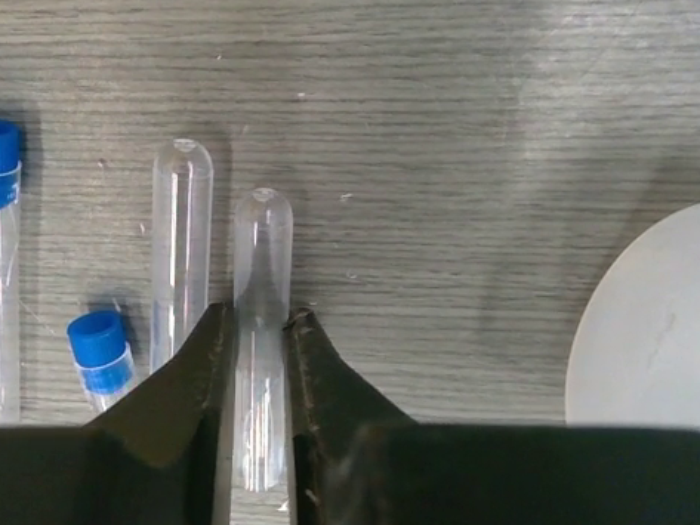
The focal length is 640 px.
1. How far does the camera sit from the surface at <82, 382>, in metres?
It's 0.15 metres away.
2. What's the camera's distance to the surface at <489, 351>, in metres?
Around 0.15 metres.
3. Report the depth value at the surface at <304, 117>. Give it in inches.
That's 5 inches.
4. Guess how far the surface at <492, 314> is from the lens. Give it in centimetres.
15 centimetres or so.
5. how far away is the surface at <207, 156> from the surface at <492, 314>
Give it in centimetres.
About 7 centimetres.
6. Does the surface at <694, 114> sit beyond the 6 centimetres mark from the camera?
yes
